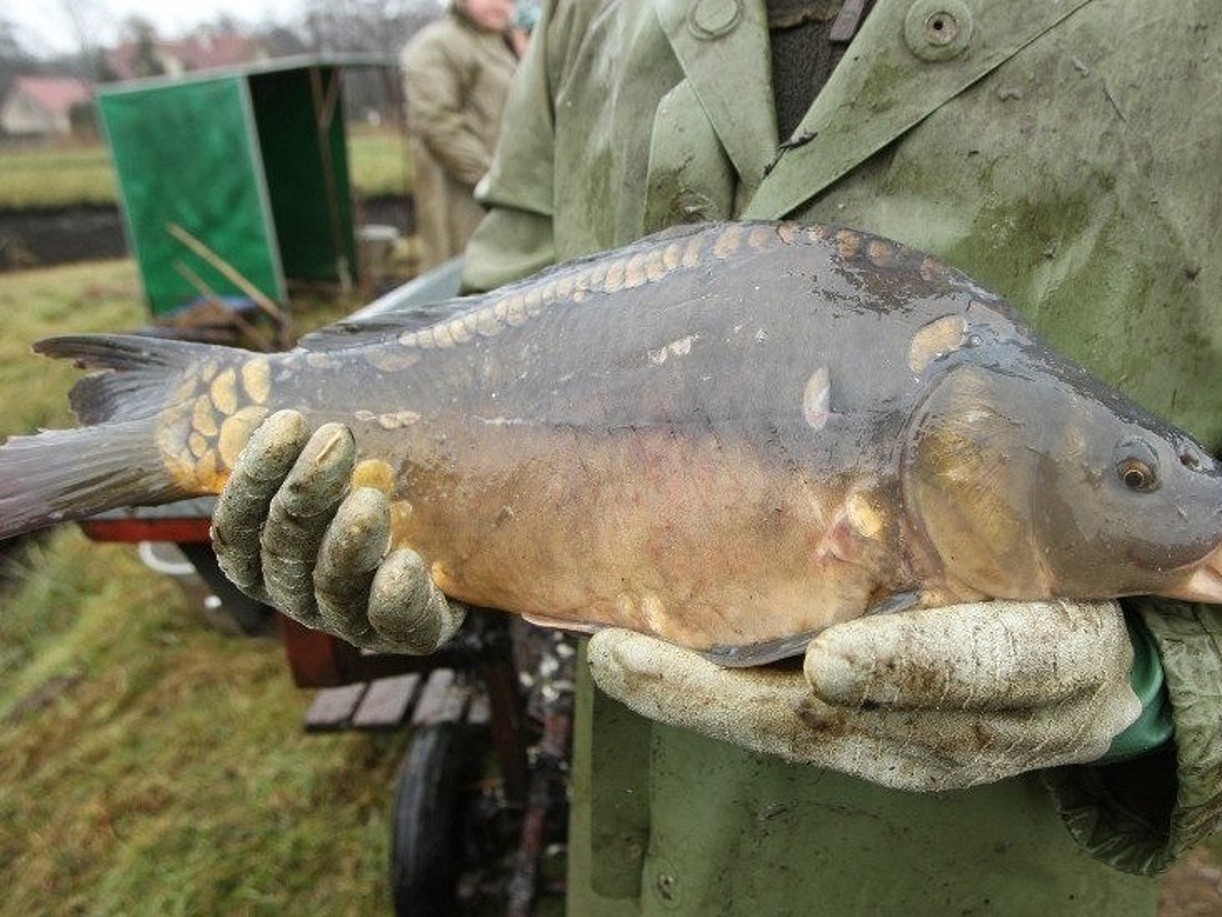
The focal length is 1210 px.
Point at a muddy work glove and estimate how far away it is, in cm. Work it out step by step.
Location: (917, 692)
Edge pixels: (607, 692), (1157, 692)
Span in the image = 1157 - 607 = 550 px
True span ≈ 18.5 cm
Distance from the camera = focal length × true span / span in the image = 1210 × 18.5 / 550 = 40.7 cm
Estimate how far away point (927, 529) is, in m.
0.41
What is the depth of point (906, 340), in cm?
41.5
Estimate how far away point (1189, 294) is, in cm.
42.7
